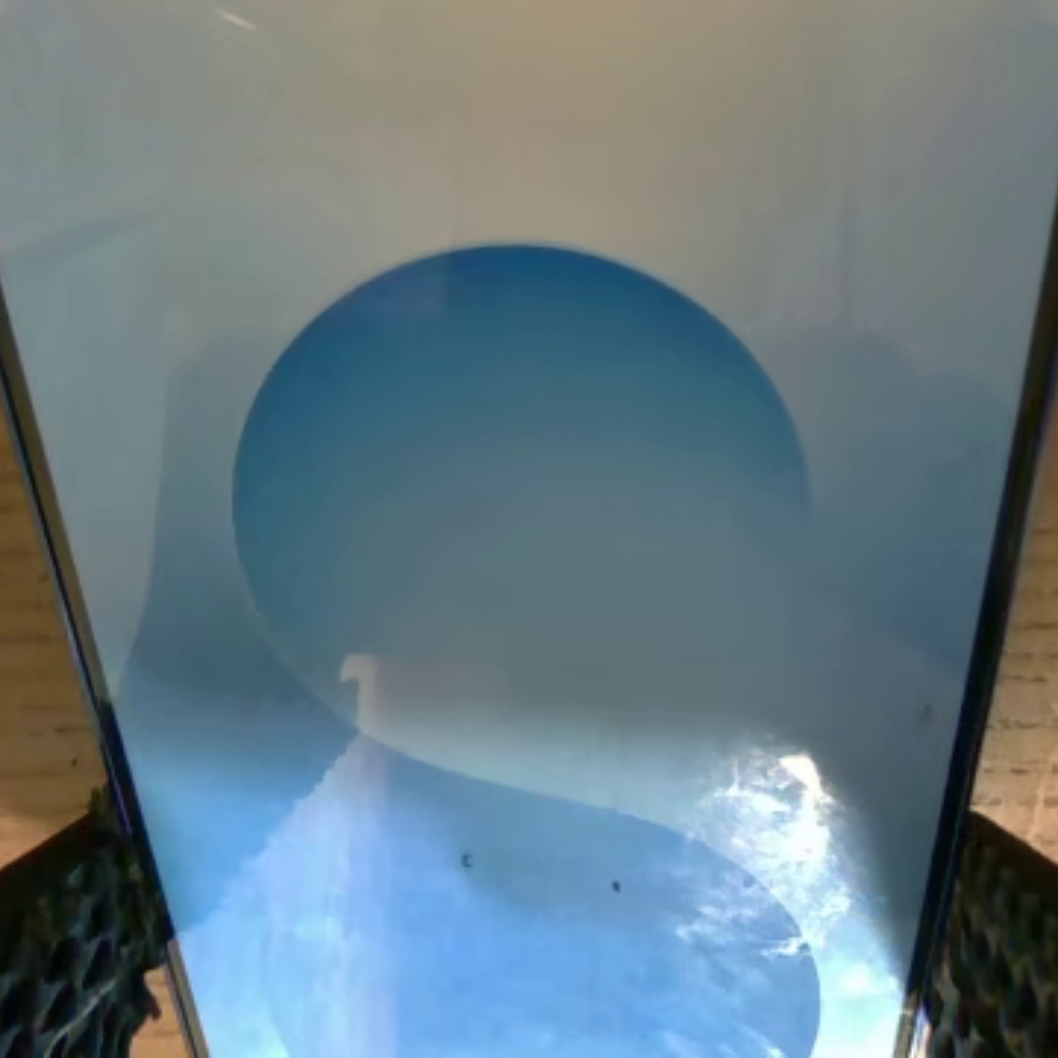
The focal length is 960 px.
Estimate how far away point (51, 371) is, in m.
0.08
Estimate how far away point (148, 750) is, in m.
0.09
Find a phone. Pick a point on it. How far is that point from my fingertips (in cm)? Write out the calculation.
Where the fingertips would meet: pixel (536, 868), depth: about 9.5 cm
Phone: pixel (527, 307), depth: about 7.3 cm
Ahead = object depth - fingertip depth = 7.3 - 9.5 = -2.2 cm
Right of the fingertips: about 0.0 cm
Down from the fingertips: about -5.1 cm
Total distance = sqrt(ahead^2 + right^2 + down^2) = sqrt((-2.2)^2 + 0.0^2 + (-5.1)^2) = 5.6 cm
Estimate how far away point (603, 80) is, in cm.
6.6
